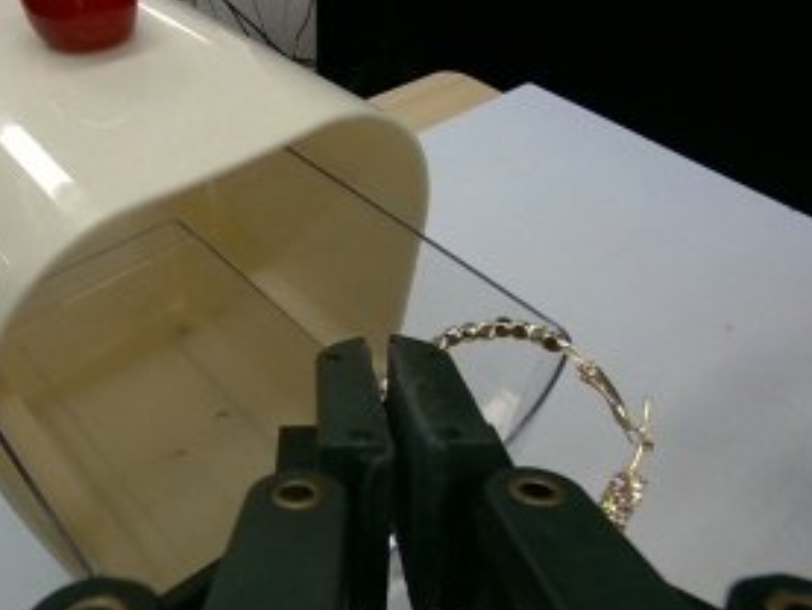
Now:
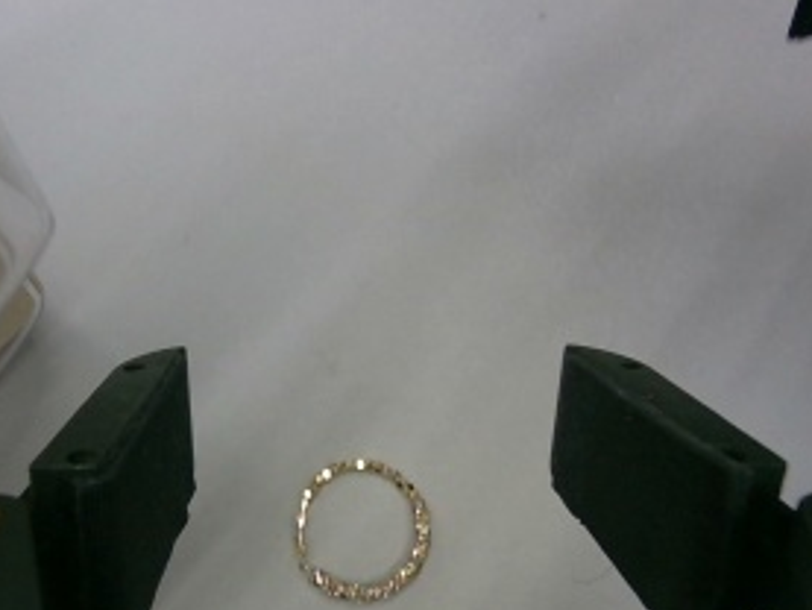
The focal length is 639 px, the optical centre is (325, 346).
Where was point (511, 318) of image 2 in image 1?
[719, 564]
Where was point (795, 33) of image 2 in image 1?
moved
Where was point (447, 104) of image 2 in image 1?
[656, 382]
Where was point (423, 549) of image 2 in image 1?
out of view
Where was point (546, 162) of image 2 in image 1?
[739, 441]
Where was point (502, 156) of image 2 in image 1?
[703, 431]
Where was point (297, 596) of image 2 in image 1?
out of view
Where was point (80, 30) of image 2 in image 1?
hidden
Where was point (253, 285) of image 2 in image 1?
hidden
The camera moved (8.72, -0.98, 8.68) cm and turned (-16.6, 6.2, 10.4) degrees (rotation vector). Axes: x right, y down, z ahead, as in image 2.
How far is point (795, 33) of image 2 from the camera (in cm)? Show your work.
In image 1: it moved, so can't triangulate
Estimated depth ≈ 15.9 cm
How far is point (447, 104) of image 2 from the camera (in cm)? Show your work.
In image 1: (656, 382)
Lens distortion: small
Corrected for the turn = (656, 382) rotated by (16.6, -6.2, -10.4) degrees = (568, 143)
Shift in x = 568 − 447 = 121 px
Pixels from centre = 568 − 325 = 243 px
Depth = (focal length × move right − pixels from centre × move ahead) ÷ shift = (639 × 8.72 − 243 × 8.68) ÷ 121 = (5572.08 − 2109.24) ÷ 121 = 3462.84 ÷ 121 = 28.6 cm
